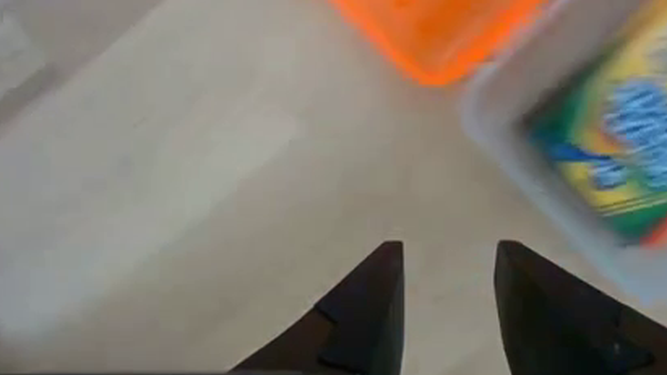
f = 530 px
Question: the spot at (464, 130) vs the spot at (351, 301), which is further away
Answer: The spot at (464, 130) is deeper.

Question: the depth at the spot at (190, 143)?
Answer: That's 27.4 centimeters.

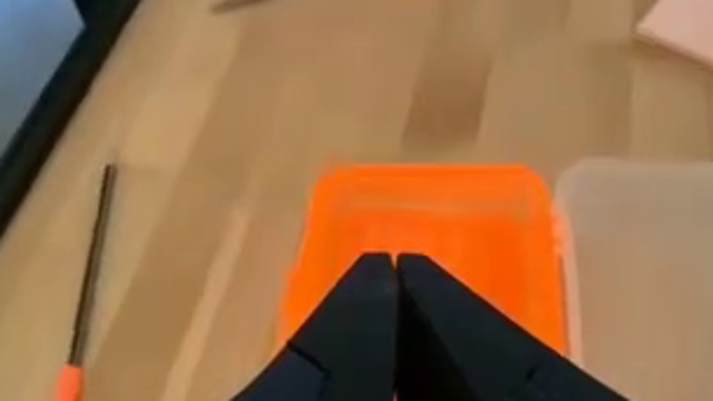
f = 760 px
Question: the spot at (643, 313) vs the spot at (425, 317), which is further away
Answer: The spot at (643, 313) is deeper.

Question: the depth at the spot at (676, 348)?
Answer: That's 39.1 centimeters.

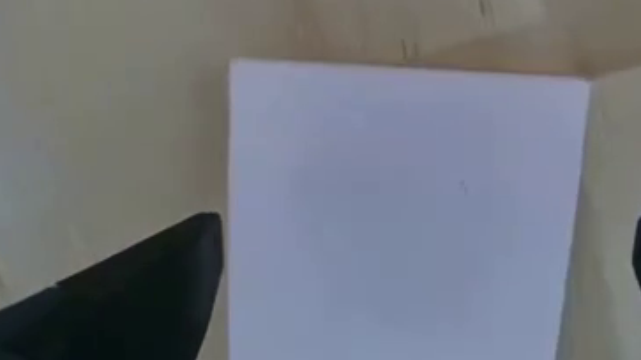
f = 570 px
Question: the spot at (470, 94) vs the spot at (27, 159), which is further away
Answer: The spot at (27, 159) is deeper.

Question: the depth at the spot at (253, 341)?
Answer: That's 14.1 centimeters.

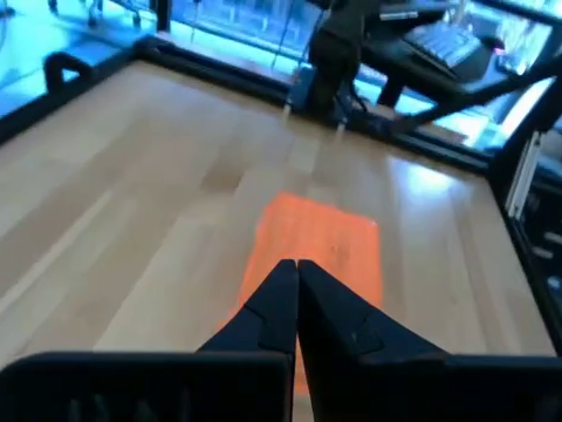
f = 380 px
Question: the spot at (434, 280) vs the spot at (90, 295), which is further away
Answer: The spot at (434, 280) is deeper.

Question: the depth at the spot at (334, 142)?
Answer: That's 68.2 centimeters.

